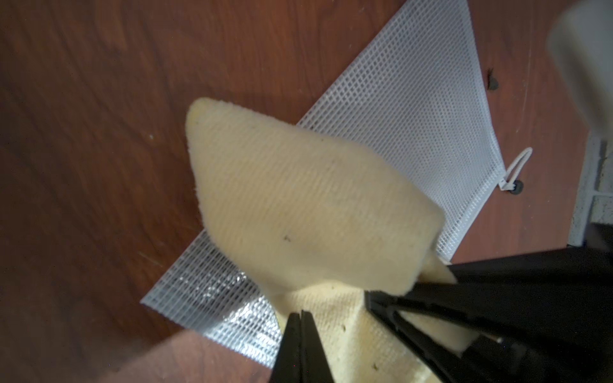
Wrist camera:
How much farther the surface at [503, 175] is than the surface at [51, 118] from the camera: 0.146m.
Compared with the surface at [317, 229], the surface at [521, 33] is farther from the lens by 0.108m.
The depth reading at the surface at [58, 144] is 0.069m.
